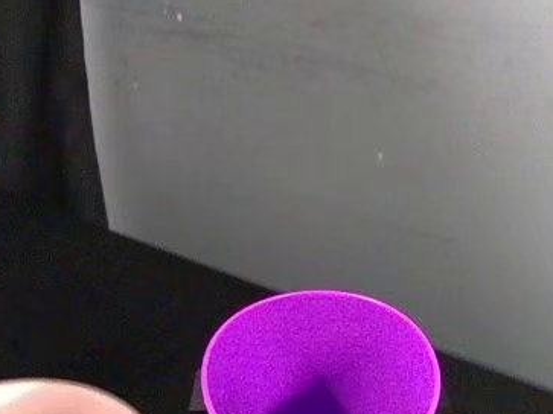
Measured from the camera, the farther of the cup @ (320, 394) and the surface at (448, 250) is the surface at (448, 250).
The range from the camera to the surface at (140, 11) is 86.2 cm.
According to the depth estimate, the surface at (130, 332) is 45.6 cm from the camera.
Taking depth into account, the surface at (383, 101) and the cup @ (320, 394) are 59.0 cm apart.
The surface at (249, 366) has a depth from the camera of 16.2 cm.
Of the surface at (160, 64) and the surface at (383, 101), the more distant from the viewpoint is the surface at (160, 64).
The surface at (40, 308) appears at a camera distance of 48.0 cm.
